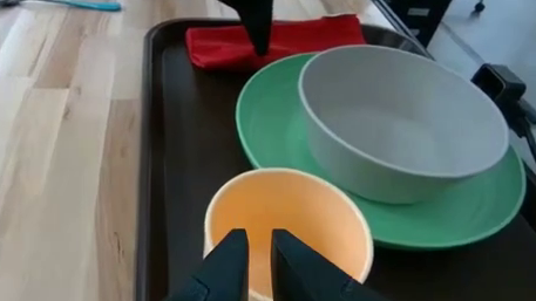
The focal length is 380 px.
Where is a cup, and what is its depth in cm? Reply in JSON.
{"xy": [271, 198], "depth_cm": 23.4}
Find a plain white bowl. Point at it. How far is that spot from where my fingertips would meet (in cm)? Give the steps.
Where the fingertips would meet: at (264, 249), depth ≈ 11.0 cm
Plain white bowl: at (407, 128), depth ≈ 38.2 cm
Forward = object depth - fingertip depth = 38.2 - 11.0 = 27.2 cm
Right of the fingertips ≈ 17.0 cm
Down from the fingertips ≈ -7.5 cm
Total distance = sqrt(forward^2 + right^2 + down^2) = sqrt(27.2^2 + 17.0^2 + (-7.5)^2) = 32.9 cm
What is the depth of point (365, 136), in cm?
38.1
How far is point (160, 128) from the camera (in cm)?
37.1
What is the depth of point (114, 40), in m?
0.482
